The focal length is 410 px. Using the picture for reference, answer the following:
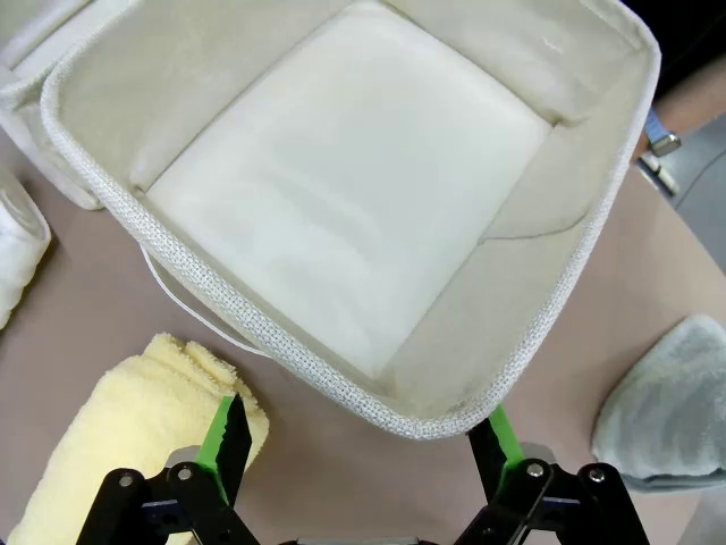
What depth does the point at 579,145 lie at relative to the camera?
222 mm

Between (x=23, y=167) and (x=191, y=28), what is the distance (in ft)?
0.620

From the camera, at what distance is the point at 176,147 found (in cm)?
24.4

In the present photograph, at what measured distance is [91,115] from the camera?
0.155m

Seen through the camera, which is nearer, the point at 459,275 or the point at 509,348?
the point at 509,348

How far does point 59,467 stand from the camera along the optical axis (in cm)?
15.2

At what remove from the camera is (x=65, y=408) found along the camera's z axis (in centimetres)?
21.3

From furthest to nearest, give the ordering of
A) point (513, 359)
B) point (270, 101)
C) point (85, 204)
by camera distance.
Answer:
point (270, 101), point (85, 204), point (513, 359)

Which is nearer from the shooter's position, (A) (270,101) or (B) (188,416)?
(B) (188,416)

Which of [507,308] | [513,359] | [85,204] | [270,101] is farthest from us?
[270,101]

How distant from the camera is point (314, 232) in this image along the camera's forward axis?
0.850ft

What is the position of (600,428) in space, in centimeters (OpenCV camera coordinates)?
(17.8, 11.0, 26.0)

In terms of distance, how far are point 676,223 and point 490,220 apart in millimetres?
227

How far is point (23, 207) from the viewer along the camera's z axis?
0.753 feet

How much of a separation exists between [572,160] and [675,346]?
200 mm

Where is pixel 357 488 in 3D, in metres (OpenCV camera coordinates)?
(-0.004, 0.130, 0.236)

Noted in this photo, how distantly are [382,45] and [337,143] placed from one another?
102 millimetres

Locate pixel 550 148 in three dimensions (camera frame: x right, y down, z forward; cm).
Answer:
(13.9, -9.9, 27.4)

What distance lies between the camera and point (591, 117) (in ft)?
0.791

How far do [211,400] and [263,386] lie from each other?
0.062 m

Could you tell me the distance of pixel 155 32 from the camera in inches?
6.28

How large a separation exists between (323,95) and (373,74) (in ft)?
0.147

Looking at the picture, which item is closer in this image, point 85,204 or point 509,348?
point 509,348
